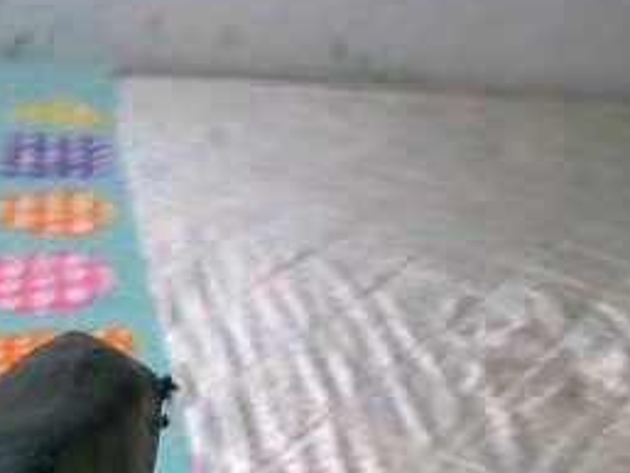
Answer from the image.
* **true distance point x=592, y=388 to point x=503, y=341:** 10 cm
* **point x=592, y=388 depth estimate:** 82 cm
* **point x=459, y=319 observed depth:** 92 cm
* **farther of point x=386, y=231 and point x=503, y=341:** point x=386, y=231
